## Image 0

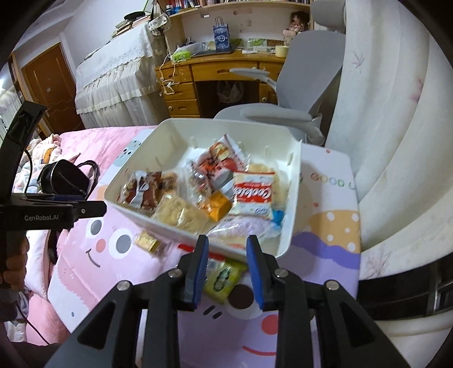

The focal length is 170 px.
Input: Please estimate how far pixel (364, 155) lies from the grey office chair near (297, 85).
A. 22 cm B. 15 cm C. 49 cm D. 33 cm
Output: C. 49 cm
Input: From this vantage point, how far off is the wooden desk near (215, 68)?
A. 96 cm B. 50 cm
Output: A. 96 cm
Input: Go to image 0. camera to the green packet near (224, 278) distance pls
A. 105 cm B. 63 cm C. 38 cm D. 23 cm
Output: D. 23 cm
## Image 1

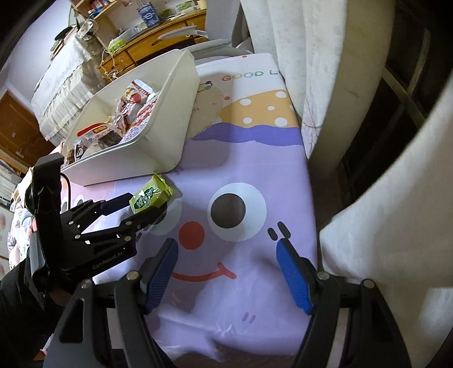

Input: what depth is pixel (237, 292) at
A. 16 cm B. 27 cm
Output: A. 16 cm
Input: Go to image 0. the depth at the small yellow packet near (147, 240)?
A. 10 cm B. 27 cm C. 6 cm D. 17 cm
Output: B. 27 cm
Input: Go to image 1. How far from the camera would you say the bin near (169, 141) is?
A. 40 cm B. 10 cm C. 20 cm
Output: C. 20 cm
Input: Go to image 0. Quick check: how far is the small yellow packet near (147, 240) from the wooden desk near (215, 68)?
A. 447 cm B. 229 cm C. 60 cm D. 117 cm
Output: D. 117 cm
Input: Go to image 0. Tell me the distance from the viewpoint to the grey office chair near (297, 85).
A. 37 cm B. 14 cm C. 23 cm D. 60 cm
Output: D. 60 cm
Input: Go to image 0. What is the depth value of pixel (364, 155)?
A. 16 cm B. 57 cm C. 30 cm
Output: C. 30 cm
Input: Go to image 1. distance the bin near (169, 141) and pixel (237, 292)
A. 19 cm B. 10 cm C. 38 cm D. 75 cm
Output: A. 19 cm
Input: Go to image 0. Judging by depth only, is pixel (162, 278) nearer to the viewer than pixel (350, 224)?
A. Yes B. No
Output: A. Yes
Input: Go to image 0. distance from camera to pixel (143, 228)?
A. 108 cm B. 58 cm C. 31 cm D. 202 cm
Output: C. 31 cm
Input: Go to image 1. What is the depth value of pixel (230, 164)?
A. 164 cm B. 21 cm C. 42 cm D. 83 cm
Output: B. 21 cm
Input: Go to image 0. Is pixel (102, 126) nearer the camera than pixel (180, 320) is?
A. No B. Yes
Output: A. No
